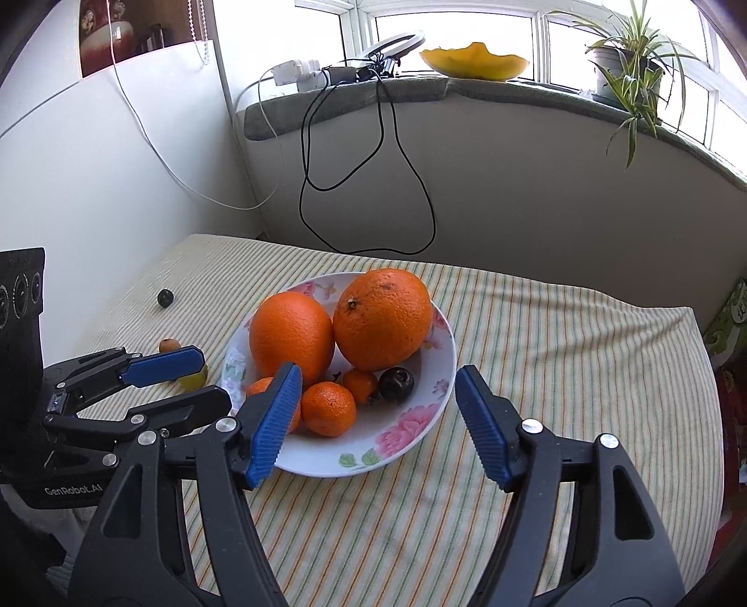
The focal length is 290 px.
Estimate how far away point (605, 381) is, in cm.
17.6
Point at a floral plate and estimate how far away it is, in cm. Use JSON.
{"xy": [411, 430], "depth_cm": 15.7}
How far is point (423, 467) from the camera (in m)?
0.16
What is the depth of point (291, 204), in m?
0.58
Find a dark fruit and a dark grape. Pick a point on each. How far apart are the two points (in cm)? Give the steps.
Dark fruit: at (396, 383), depth ≈ 18.3 cm
Dark grape: at (165, 298), depth ≈ 31.2 cm
Offset in the image plane ≈ 30.3 cm
Depth offset = 31.2 − 18.3 = 12.9 cm
Total distance = √(offset in the image plane² + depth offset²) = √(30.3² + 12.9²) = 32.9 cm
